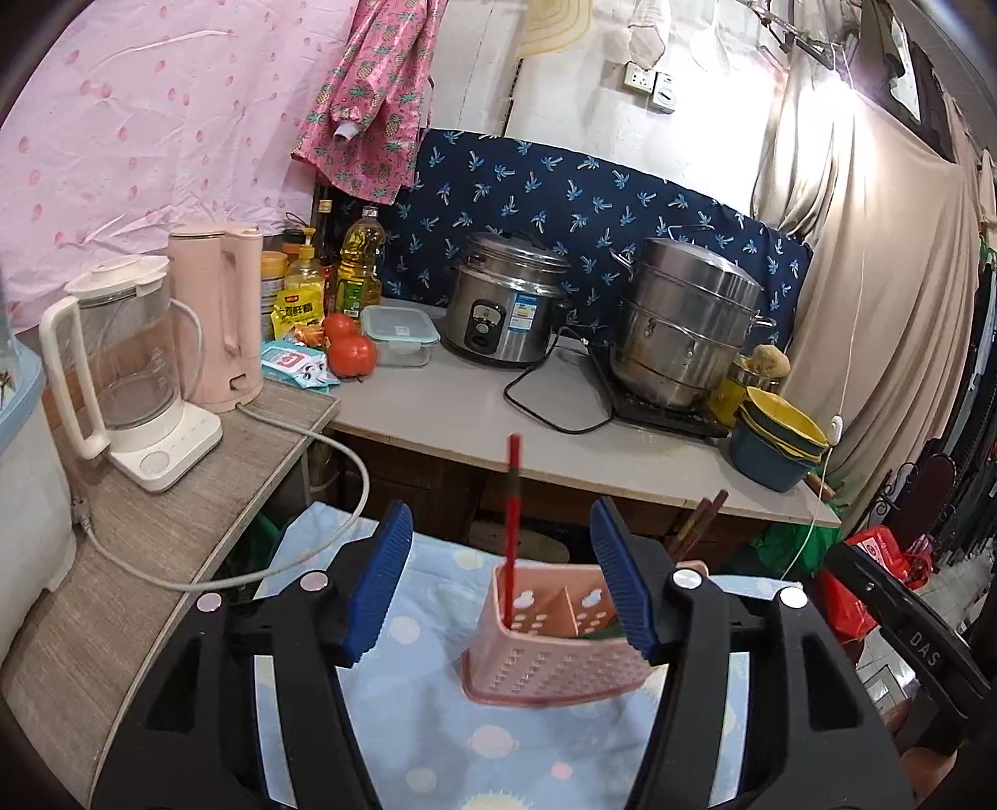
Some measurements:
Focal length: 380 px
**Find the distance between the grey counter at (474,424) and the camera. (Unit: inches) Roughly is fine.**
24

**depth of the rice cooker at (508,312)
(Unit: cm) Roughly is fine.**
75

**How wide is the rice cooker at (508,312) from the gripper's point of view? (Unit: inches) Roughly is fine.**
9

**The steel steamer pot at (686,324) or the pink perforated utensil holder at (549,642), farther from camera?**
steel steamer pot

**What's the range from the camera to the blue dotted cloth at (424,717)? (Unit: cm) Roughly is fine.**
24

